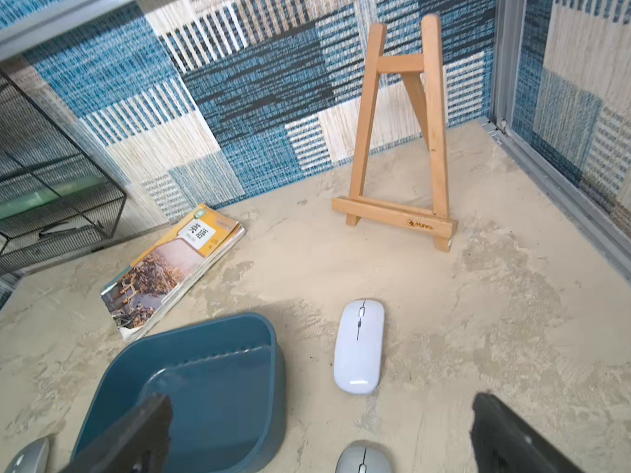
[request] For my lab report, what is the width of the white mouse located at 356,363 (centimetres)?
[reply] 5.6 centimetres
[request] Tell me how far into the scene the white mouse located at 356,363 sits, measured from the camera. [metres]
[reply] 0.369 metres
